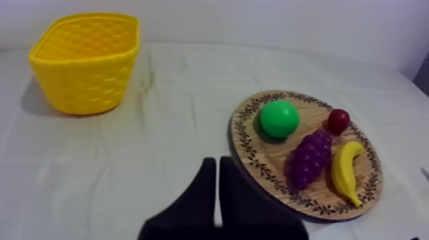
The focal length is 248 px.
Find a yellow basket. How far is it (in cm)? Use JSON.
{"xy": [86, 62], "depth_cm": 31.6}
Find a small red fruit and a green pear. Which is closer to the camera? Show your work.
Small red fruit: pixel (338, 120), depth ≈ 46.6 cm
Green pear: pixel (280, 118), depth ≈ 40.8 cm
Comparison: 40.8 < 46.6
Answer: green pear
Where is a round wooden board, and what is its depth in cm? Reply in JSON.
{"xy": [255, 156], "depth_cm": 39.1}
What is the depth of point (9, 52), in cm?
51.7
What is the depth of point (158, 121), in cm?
42.7
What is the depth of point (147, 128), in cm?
40.8
